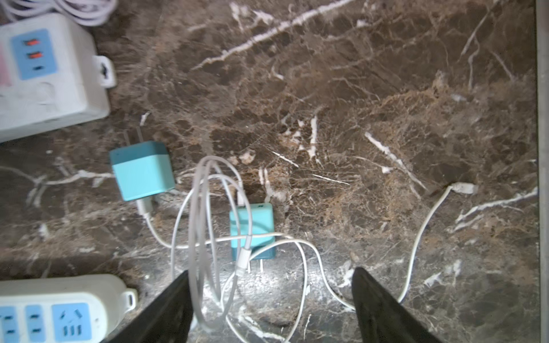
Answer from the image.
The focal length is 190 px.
Distance and direction, both horizontal and vertical, from the gripper's aim to the long white power strip at <73, 309>? Measure in cm. Reply in plain English.
Answer: Translate 18.2 cm to the left and 9.4 cm down.
Using the camera on my hand, how far up or down is the teal cube-shaped plug at <141, 166> from where I point? Measure in cm. Reply in plain English.
Answer: Roughly 1.4 cm up.
In gripper-forward terms, how far away is the teal cube-shaped plug at <141, 166> from the tips? Measure in cm. Reply in plain English.
Answer: 9.3 cm along the approach axis.
For alignment with the teal cube-shaped plug at <141, 166>, is a rightward move of the end effector required?
Answer: no
